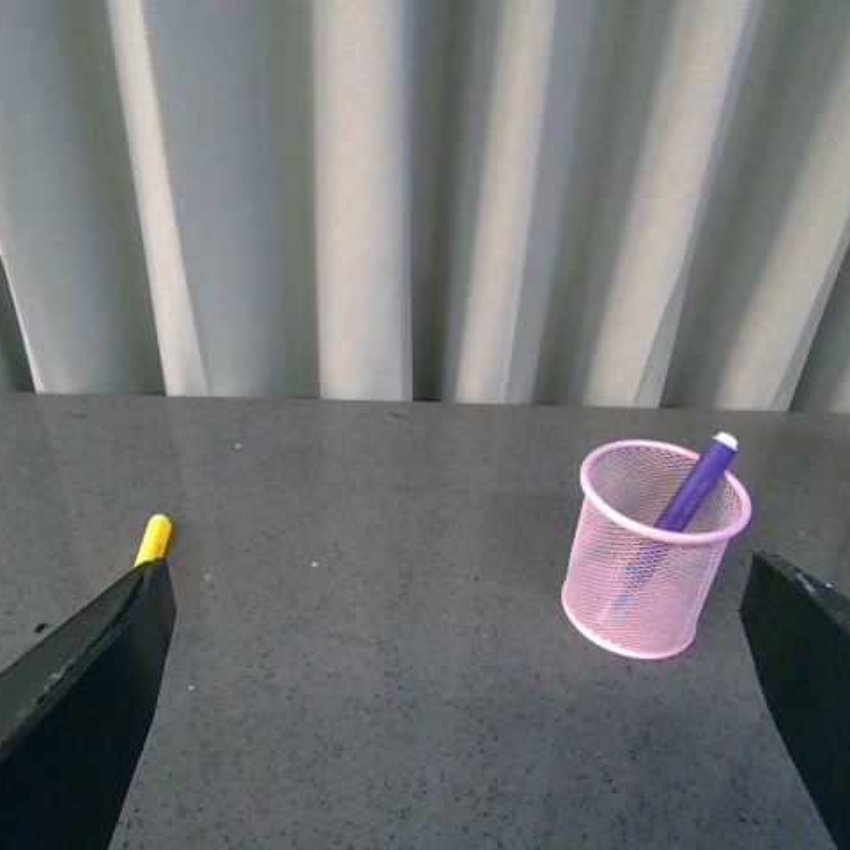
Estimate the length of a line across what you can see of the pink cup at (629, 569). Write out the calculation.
Physical size: about 12.4 cm
Opposite edges: (596, 642), (684, 451)
Size in pixels = sqrt((684 - 596)^2 + (642 - 451)^2) = 210 px
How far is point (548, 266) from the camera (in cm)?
61.4
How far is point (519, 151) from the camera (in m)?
0.544
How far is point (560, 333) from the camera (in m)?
0.672
